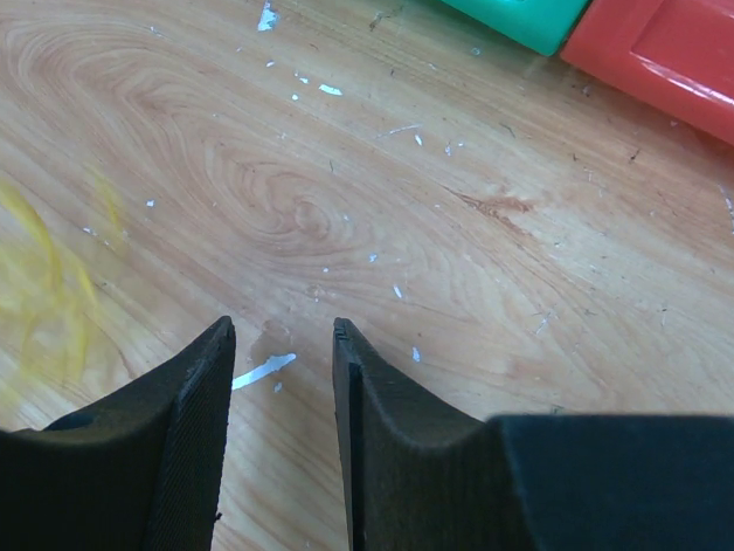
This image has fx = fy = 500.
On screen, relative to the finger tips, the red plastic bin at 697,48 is higher.
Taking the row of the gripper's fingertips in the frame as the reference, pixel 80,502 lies below it.
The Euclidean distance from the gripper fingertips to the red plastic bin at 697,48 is 13 cm.
